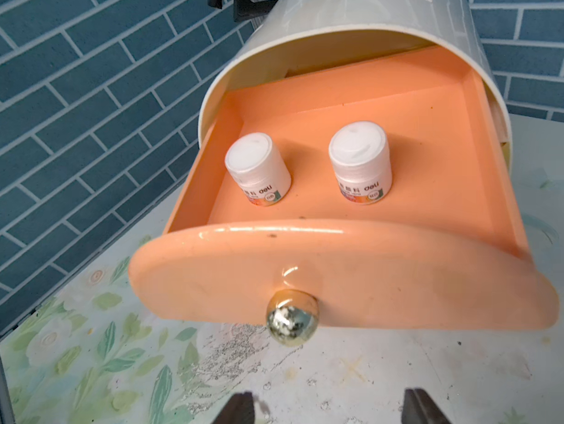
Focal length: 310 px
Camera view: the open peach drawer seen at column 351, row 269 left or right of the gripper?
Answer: right
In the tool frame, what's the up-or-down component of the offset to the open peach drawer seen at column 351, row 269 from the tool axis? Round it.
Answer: up 1 in
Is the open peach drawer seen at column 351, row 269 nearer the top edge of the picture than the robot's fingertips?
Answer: yes
